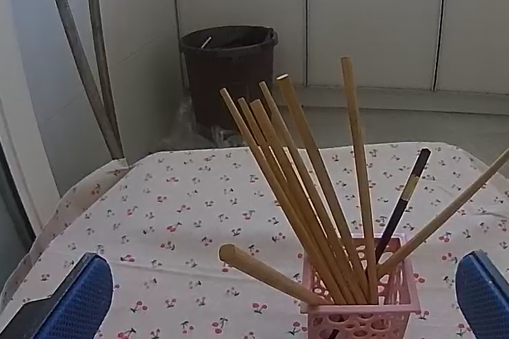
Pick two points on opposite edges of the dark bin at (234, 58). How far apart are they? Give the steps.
True size ≈ 21.7 cm
Opposite edges: (190, 85), (273, 69)
Size in pixels = sqrt((273 - 190)^2 + (85 - 69)^2) = 85 px
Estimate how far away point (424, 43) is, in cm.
120.8
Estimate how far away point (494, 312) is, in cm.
8.3
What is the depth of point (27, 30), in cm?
56.1
